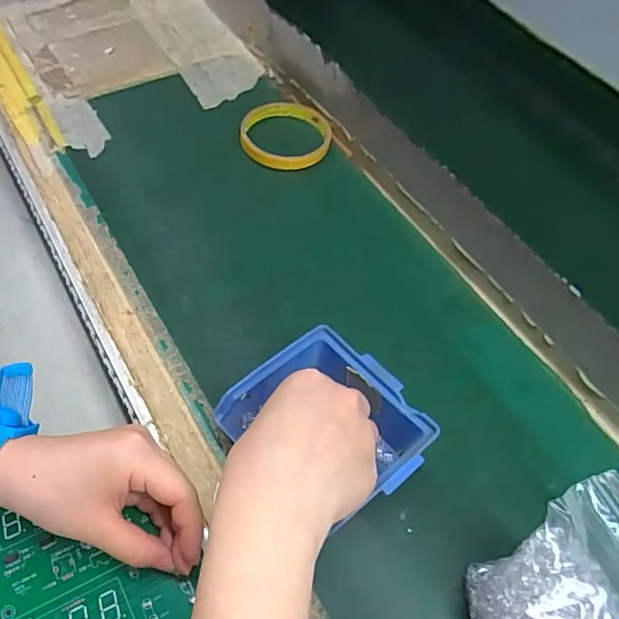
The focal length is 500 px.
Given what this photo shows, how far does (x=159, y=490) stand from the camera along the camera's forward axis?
24.1cm

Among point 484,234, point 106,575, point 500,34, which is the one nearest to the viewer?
point 106,575

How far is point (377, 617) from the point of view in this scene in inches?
10.88

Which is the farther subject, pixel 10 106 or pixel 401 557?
pixel 10 106

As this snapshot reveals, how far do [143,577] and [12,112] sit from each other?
46.4 centimetres

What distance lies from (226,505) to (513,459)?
213 millimetres

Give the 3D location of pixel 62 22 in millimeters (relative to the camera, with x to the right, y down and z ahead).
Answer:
(-291, -324, 610)

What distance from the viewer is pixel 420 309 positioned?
418mm

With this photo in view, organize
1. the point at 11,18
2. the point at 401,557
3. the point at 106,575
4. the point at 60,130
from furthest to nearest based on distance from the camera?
the point at 11,18 → the point at 60,130 → the point at 401,557 → the point at 106,575

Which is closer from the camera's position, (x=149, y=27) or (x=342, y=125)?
(x=342, y=125)

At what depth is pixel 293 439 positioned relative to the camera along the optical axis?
0.775 feet

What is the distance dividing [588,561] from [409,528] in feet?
0.291

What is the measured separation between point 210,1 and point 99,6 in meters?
0.129

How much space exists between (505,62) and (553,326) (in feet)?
5.899

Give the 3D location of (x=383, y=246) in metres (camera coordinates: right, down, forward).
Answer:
(0.056, -0.046, 0.454)

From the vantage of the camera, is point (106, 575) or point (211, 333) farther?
point (211, 333)

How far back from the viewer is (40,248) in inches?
21.29

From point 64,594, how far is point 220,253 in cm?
28.1

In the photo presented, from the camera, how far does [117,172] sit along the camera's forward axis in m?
0.466

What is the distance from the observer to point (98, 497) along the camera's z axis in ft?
0.772

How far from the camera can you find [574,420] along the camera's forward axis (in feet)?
1.228

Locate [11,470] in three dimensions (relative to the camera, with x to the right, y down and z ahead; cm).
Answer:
(-15.8, 8.4, 23.1)

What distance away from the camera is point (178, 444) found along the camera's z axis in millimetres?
315
